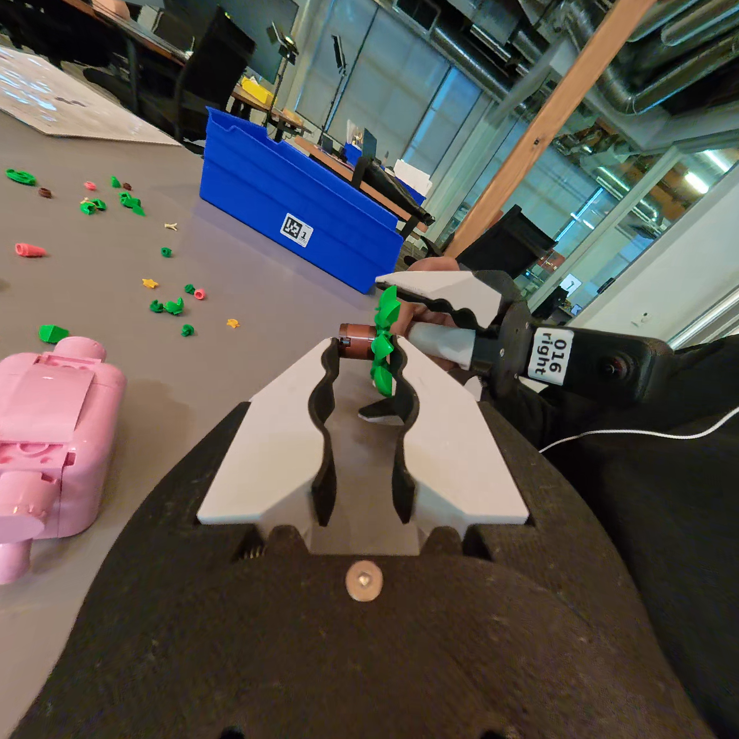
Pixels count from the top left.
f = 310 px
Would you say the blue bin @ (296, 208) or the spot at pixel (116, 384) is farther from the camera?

That's the blue bin @ (296, 208).

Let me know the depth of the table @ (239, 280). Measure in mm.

That's 319 mm.

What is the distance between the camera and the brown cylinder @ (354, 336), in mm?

About 136 mm from the camera.

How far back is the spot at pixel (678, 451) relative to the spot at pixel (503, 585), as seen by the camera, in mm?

I'd say 177 mm.

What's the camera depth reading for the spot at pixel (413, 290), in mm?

The camera is 145 mm from the spot at pixel (413, 290).

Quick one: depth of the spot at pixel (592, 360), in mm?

Close to 203 mm.

